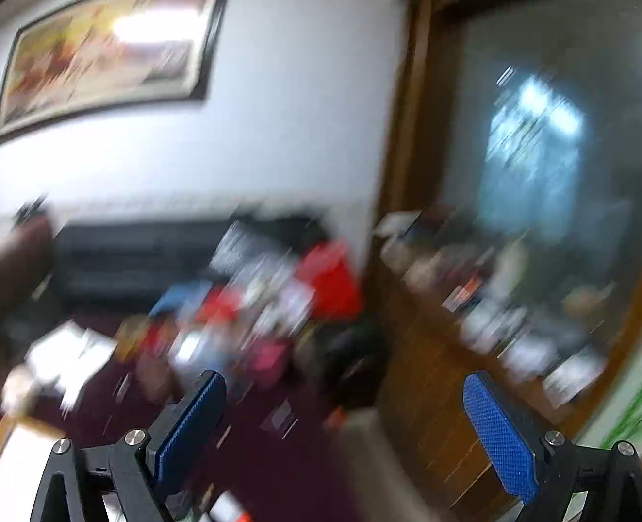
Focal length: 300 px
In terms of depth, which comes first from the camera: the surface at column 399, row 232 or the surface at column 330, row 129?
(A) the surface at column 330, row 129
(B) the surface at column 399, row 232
(B)
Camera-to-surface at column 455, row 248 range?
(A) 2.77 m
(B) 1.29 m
(B)
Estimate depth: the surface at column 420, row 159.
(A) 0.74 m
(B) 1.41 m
(B)
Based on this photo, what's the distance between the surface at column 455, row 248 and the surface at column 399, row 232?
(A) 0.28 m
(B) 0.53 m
(A)
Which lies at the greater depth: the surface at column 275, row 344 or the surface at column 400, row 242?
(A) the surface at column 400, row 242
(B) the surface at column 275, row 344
(A)
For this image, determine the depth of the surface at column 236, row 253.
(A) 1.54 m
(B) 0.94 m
(A)
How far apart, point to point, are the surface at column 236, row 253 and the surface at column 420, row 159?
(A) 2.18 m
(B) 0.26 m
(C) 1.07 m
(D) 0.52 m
(C)
